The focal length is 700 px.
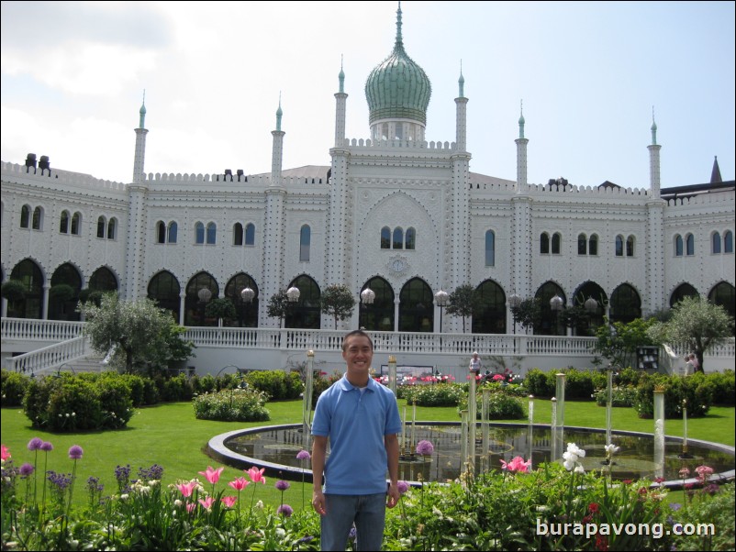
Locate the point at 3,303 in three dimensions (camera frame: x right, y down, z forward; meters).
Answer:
(-18.17, 1.39, 34.88)

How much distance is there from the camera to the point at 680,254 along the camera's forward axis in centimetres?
4047

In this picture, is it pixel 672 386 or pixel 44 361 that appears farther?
pixel 44 361

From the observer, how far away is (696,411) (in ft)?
61.4

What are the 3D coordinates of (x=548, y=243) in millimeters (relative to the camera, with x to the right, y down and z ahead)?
(10663, -1926, 41406)

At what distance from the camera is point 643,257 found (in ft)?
134

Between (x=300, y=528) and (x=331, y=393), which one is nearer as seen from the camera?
(x=331, y=393)

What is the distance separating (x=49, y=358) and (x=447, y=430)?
642 inches

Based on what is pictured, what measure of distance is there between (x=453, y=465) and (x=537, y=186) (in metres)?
32.3

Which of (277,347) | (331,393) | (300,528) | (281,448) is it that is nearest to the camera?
(331,393)

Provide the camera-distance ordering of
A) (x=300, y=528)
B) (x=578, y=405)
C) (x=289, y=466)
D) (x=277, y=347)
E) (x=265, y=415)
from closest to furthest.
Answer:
(x=300, y=528) → (x=289, y=466) → (x=265, y=415) → (x=578, y=405) → (x=277, y=347)

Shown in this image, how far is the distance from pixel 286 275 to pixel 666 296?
21.9 metres

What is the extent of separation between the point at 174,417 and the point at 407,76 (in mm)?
31289

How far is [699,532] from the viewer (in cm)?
591

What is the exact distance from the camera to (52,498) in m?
7.18

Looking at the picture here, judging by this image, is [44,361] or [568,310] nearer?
[44,361]

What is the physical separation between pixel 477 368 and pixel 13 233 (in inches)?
989

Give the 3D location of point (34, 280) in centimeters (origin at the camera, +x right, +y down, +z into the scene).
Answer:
(-1776, 22, 3728)

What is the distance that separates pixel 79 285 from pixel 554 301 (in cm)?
2553

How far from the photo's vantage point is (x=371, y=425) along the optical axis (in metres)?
5.30

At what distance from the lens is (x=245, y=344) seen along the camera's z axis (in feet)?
99.7

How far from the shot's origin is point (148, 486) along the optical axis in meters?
6.98

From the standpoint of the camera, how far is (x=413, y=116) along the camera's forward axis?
44.2 meters
